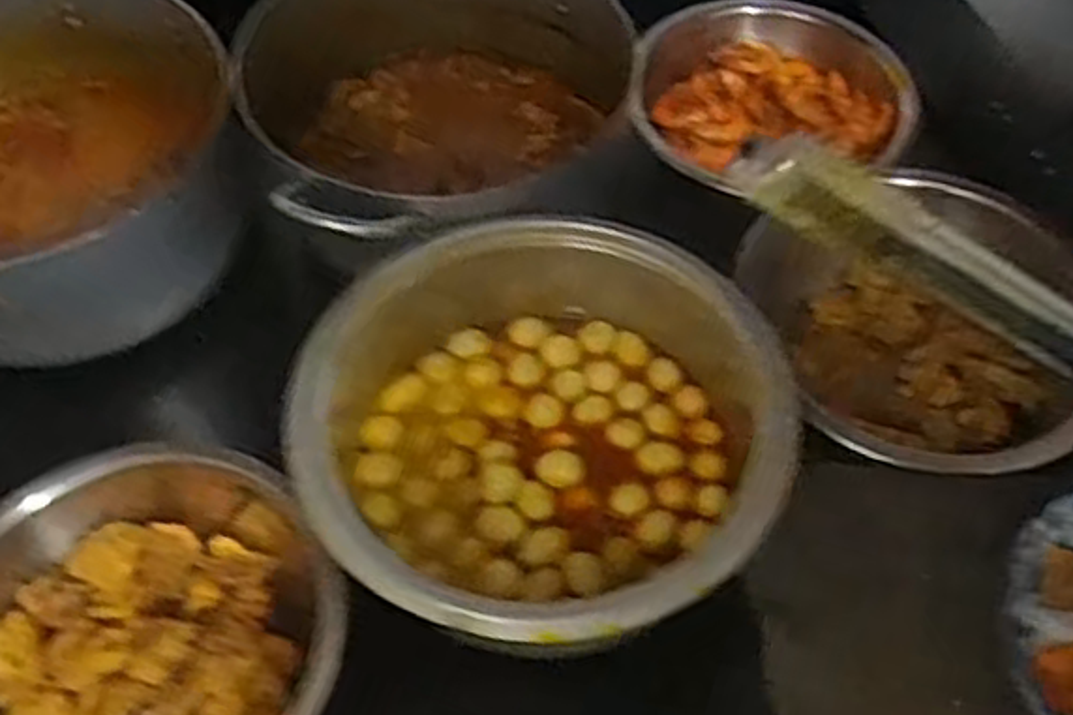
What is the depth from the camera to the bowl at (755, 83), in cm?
83.6
